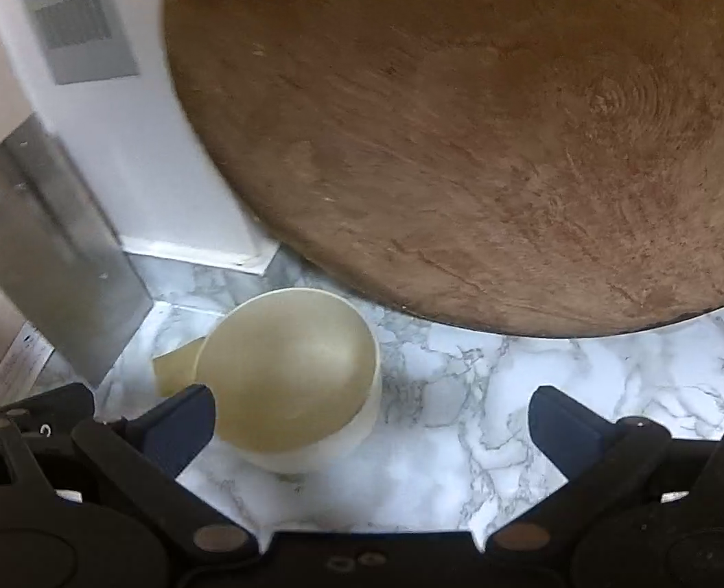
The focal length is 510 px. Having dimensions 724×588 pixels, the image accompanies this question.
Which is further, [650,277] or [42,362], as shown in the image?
[42,362]

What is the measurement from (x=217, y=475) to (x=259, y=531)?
0.047 meters

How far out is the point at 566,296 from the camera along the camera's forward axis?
0.951ft

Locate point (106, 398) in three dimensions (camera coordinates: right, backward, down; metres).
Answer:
(-0.191, -0.345, 0.080)

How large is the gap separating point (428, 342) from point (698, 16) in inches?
10.13

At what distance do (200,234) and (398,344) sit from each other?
15.4 centimetres

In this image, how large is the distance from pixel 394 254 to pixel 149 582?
25.0 centimetres

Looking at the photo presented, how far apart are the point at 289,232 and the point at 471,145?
118mm

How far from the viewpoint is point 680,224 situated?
0.226 meters

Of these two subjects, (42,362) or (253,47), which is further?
(42,362)

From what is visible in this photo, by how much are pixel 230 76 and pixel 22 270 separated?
0.196 meters

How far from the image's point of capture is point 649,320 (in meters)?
0.294

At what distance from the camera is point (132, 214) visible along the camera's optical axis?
34.0cm

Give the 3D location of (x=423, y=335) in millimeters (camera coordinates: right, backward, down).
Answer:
(42, -347, 28)

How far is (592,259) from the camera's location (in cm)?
26.0

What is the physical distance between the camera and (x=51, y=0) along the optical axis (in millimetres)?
210

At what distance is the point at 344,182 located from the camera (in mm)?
248

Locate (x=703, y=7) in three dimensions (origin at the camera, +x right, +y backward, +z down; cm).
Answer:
(12.7, -13.6, -10.5)

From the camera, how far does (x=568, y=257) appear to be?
0.263 m

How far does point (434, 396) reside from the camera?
0.317 meters

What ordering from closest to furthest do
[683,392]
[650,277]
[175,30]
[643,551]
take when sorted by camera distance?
[643,551], [175,30], [650,277], [683,392]

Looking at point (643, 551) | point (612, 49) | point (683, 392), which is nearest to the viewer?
point (643, 551)

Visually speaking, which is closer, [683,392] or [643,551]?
[643,551]
